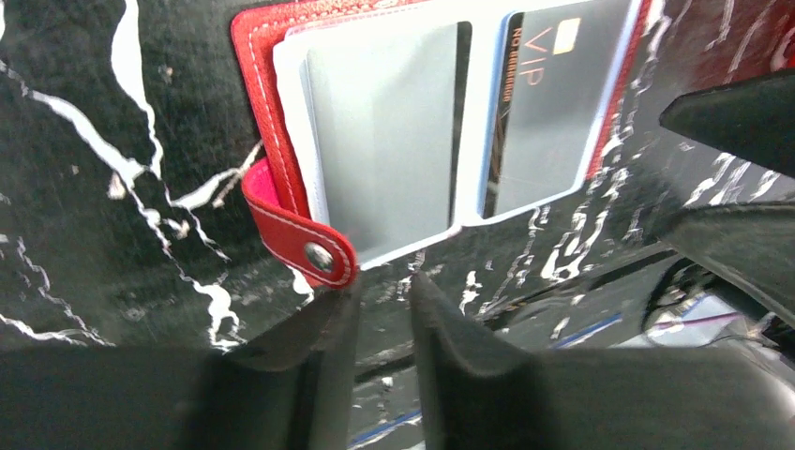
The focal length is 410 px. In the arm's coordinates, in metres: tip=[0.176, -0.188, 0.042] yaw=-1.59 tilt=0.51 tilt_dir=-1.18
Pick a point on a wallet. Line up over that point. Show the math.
Wallet: at (434, 103)
Going straight down, the gripper lands at: (364, 249)
Gap right in the picture: about 0.027 m
Gap up in the picture: about 0.056 m
Picture right, in the arm's axes = (cos(yaw), sin(yaw)) = (cos(-1.59), sin(-1.59)) = (-0.019, -1.000)
Picture up, in the arm's axes = (-sin(yaw), cos(yaw)) = (1.000, -0.019)
Move = gap right * picture right + gap up * picture up = 0.027 * (-0.019, -1.000) + 0.056 * (1.000, -0.019) = (0.055, -0.028) m
Target = tip + move = (0.176, -0.188) + (0.055, -0.028) = (0.231, -0.216) m
Distance to move = sqrt(0.055^2 + (-0.028)^2) = 0.062 m
Lined up already (within 0.02 m)? 0.062 >= 0.02, so no
